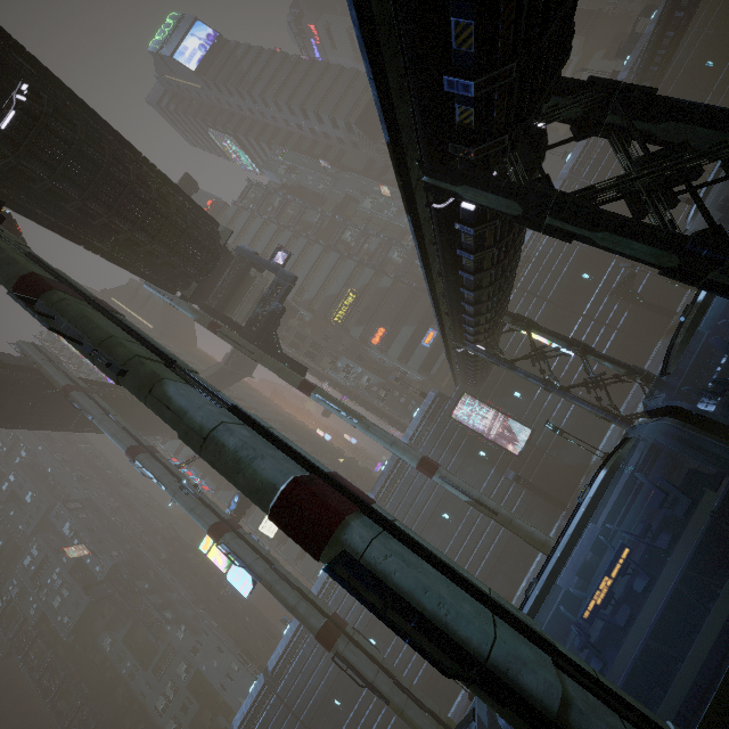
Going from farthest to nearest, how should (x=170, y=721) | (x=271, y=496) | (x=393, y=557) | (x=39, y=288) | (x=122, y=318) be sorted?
1. (x=170, y=721)
2. (x=122, y=318)
3. (x=39, y=288)
4. (x=271, y=496)
5. (x=393, y=557)

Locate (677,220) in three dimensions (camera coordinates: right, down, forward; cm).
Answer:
(2693, -1241, 3139)

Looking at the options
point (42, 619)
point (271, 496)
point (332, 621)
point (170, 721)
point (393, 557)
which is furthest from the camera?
point (42, 619)

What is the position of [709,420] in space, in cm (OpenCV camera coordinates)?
(789, 129, 835)

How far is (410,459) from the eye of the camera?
68.0ft

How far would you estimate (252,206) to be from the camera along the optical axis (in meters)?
61.9

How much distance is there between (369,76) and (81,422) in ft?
142

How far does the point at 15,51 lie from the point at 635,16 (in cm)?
8326

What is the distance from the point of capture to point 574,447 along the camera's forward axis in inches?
1175

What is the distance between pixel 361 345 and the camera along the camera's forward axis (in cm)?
5059

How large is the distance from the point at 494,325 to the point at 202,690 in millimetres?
62535

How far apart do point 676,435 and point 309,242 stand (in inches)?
2030

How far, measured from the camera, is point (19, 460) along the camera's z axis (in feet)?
217

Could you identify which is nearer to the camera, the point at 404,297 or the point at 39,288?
the point at 39,288

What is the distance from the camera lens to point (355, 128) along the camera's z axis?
54531 millimetres

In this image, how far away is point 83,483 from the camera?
62.2 meters

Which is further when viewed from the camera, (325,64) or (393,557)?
(325,64)

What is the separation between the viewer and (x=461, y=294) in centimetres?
1443

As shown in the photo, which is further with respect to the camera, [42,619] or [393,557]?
[42,619]

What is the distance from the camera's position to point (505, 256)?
38.2 feet

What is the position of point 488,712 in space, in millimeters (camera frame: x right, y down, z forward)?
(5891, 16588, 17375)

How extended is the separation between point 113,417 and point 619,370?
34.5m

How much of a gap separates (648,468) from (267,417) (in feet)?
151
